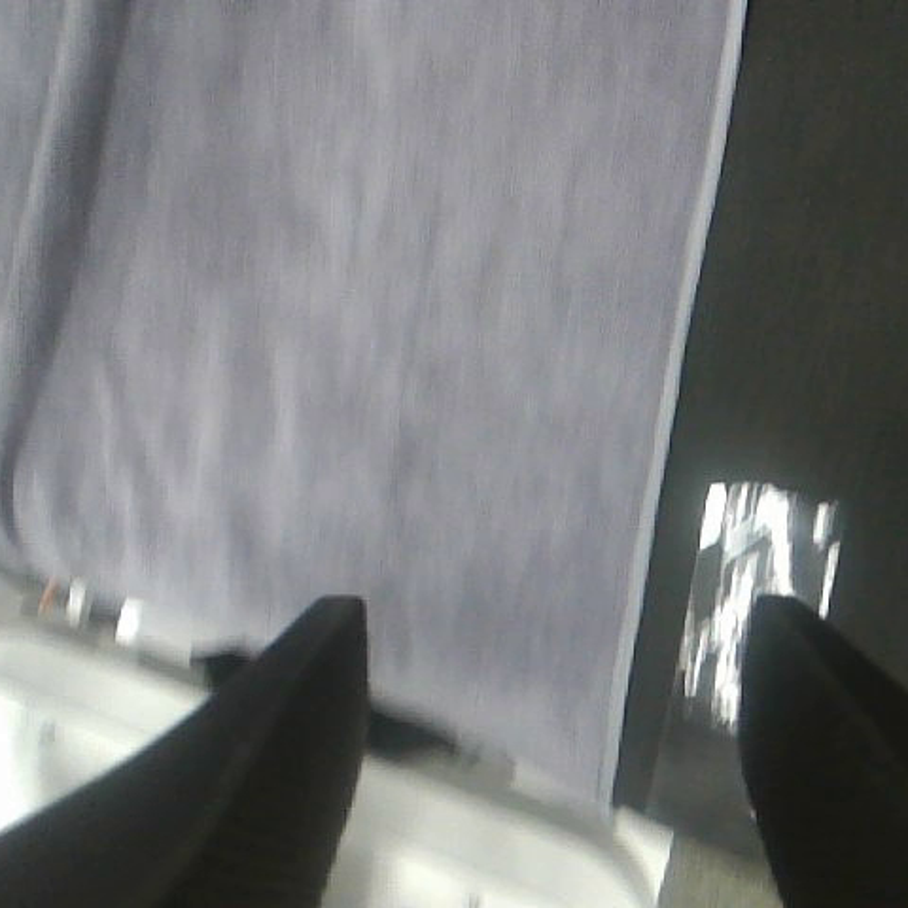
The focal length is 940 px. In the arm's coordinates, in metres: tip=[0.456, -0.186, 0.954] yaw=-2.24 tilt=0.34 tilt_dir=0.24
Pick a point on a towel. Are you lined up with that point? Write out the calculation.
Towel: at (366, 284)
Spot straight below the gripper: (703, 421)
Gap right in the image ≈ -0.122 m
Gap up in the image ≈ 0.043 m
Image right, in the arm's axes = (cos(yaw), sin(yaw)) = (cos(-2.24), sin(-2.24)) = (-0.620, -0.784)
Image up, in the arm's axes = (-sin(yaw), cos(yaw)) = (0.784, -0.620)
Move = gap right · image right + gap up · image up = -0.122 · (-0.620, -0.784) + 0.043 · (0.784, -0.620) = (0.109, 0.069) m
Goal = tip + move = (0.456, -0.186) + (0.109, 0.069) = (0.565, -0.117) m
Distance to move = √(0.109² + 0.069²) = 0.129 m
Lined up (within 0.02 m)? 0.129 ≥ 0.02, so no
